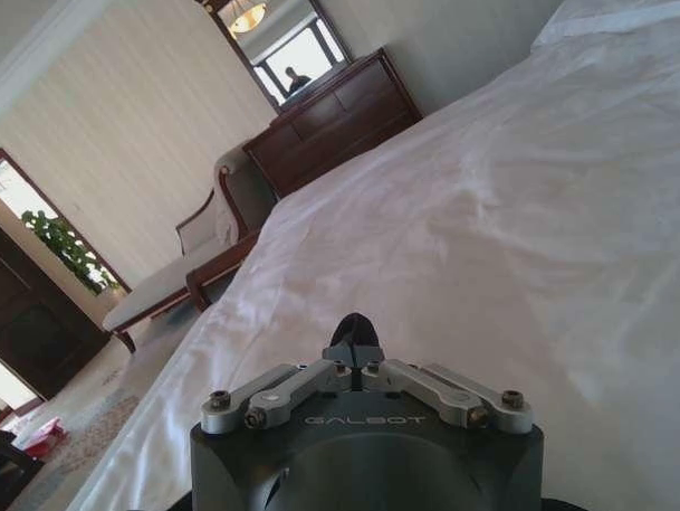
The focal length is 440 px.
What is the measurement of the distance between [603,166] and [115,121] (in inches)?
152.82

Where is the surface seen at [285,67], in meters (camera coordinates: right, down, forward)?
(-0.406, -1.390, 3.211)

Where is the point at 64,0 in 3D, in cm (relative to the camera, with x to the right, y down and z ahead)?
(-204.4, -189.0, 315.4)

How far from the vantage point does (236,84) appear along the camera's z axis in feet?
10.953

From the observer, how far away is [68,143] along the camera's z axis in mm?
3713

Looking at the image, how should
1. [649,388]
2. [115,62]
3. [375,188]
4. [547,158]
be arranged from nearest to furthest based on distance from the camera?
[649,388] < [547,158] < [375,188] < [115,62]

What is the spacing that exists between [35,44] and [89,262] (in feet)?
6.859

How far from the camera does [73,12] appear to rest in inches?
127.01

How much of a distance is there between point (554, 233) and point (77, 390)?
4314mm

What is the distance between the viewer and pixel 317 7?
9.841 feet

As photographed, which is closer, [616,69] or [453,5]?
[616,69]

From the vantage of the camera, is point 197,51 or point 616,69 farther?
point 197,51

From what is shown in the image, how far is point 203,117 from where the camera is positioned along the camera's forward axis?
11.421 feet

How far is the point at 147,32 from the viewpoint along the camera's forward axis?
323.8 centimetres

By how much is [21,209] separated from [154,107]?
6.513ft

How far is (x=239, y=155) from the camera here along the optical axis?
300.7 centimetres

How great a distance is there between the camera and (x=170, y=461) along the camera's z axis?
56.1cm

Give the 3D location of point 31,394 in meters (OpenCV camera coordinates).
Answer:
(-2.923, 1.315, 4.046)

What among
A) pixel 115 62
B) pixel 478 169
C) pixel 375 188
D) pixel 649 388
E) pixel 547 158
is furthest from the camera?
pixel 115 62

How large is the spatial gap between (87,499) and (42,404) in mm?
4447

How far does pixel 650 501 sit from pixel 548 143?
1.750ft

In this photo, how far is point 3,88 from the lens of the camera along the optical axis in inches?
139.66

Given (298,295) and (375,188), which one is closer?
(298,295)
